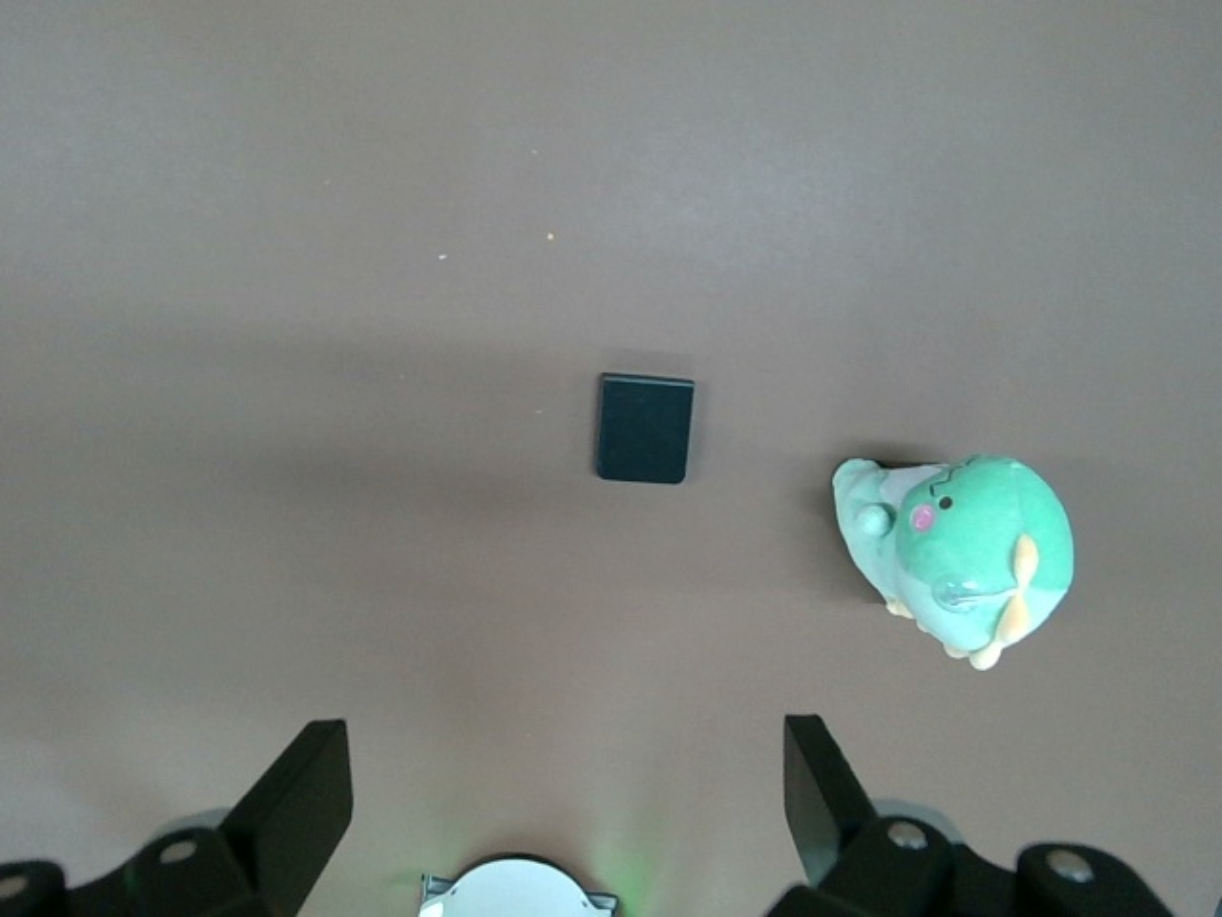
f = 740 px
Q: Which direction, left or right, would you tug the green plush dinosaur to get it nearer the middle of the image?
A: left
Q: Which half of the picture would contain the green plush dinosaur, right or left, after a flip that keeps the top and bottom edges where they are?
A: left
